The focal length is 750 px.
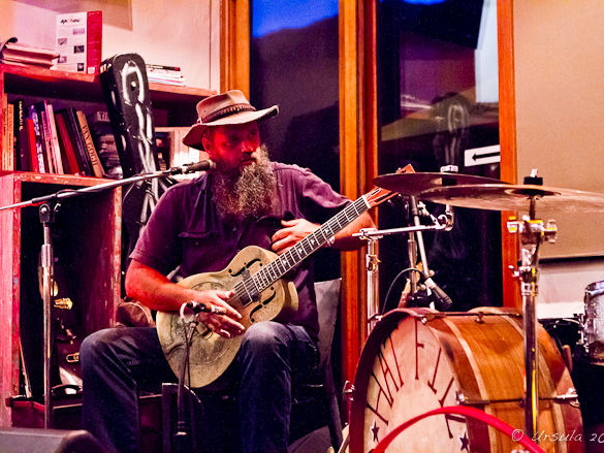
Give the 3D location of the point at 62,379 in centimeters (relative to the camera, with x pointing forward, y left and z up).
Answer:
(331, 107, -68)

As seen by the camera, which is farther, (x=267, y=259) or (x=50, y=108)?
(x=50, y=108)

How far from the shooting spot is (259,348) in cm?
244

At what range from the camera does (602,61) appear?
2717 millimetres

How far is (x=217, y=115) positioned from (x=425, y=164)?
3.25 ft

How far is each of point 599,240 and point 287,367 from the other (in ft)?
4.02

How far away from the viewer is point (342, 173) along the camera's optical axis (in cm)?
369

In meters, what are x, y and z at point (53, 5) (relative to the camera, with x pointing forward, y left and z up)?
(3.98, 1.34, 1.19)

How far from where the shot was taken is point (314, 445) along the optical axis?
3.25 m

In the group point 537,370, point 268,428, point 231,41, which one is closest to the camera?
point 537,370

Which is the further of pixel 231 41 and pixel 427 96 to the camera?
pixel 231 41

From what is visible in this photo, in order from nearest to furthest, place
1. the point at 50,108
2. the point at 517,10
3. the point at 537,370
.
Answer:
the point at 537,370 < the point at 517,10 < the point at 50,108

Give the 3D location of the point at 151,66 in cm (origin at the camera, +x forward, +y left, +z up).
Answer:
(383, 78, 82)

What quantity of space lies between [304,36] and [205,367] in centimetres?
208

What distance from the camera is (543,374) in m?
2.01

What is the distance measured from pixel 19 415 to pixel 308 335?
1376 millimetres

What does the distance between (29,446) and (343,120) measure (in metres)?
2.59

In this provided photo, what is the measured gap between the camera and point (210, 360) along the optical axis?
264 centimetres

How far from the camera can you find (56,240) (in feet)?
12.1

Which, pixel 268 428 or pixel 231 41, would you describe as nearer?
pixel 268 428

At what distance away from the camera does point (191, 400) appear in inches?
103

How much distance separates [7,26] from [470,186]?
117 inches

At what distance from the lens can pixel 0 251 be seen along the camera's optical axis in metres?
3.28
